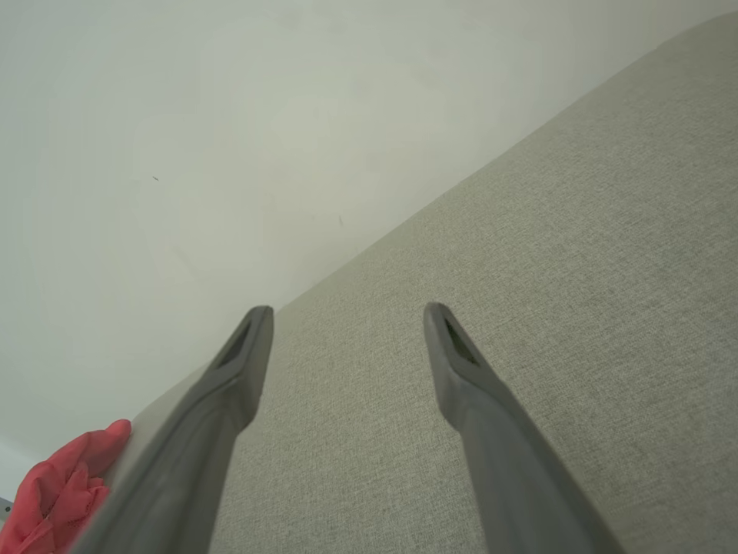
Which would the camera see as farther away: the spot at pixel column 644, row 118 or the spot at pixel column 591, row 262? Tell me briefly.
Probably the spot at pixel column 644, row 118.

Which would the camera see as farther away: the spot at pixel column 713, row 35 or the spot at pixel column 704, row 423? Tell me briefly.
Probably the spot at pixel column 713, row 35.

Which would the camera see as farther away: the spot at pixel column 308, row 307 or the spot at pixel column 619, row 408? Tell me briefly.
Probably the spot at pixel column 308, row 307.

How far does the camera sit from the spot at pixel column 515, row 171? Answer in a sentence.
I'd say 366 millimetres.

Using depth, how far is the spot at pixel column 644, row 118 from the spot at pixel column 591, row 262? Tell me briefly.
~160 millimetres

